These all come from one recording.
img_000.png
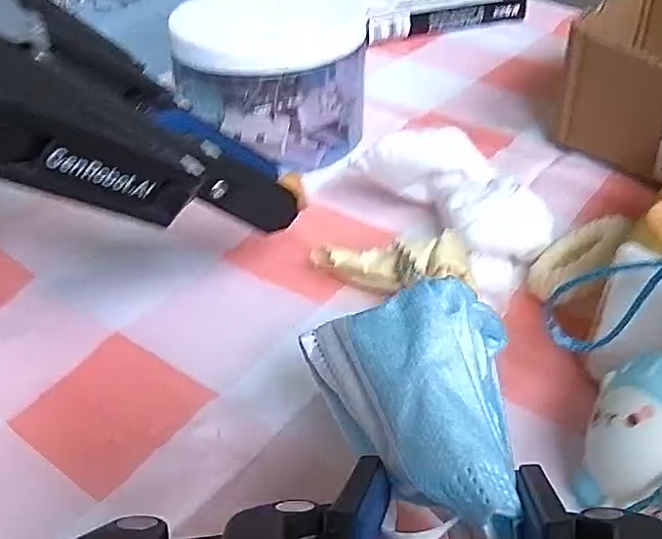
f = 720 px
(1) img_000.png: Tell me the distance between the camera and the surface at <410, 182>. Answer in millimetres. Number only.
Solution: 309
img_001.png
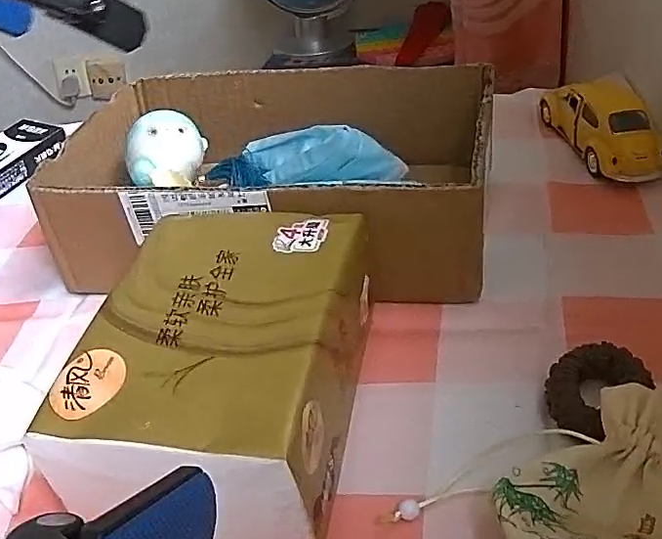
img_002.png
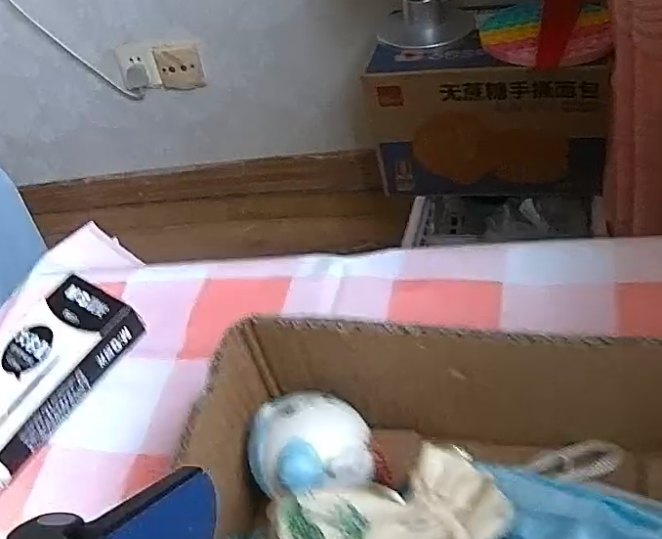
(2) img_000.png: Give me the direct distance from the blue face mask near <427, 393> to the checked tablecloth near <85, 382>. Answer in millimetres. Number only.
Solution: 157
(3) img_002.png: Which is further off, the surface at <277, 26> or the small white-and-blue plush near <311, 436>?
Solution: surface at <277, 26>
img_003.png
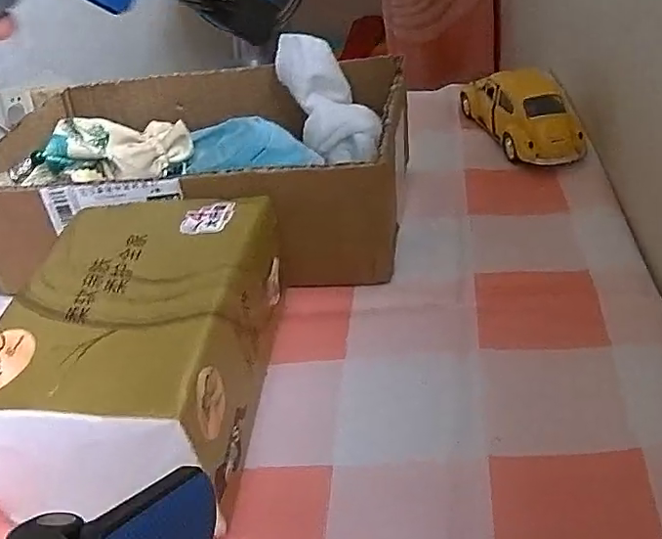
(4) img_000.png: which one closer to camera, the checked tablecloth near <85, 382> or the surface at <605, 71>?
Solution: checked tablecloth near <85, 382>
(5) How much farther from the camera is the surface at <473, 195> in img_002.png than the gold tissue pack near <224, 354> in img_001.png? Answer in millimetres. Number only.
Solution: 823
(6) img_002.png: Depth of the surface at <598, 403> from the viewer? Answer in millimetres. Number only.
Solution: 252
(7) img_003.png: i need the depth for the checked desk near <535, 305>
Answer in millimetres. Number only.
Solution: 315
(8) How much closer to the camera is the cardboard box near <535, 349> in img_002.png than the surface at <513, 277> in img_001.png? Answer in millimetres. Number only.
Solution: 103
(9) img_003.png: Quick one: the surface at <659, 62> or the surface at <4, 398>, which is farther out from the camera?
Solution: surface at <659, 62>
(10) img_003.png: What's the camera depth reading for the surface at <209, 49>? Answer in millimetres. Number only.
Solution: 1343
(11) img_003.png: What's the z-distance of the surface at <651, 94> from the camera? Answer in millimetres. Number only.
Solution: 319
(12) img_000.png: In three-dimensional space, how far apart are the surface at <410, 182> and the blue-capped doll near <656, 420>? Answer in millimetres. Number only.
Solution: 161
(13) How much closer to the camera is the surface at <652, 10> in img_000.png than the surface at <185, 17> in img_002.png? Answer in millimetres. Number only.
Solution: 798
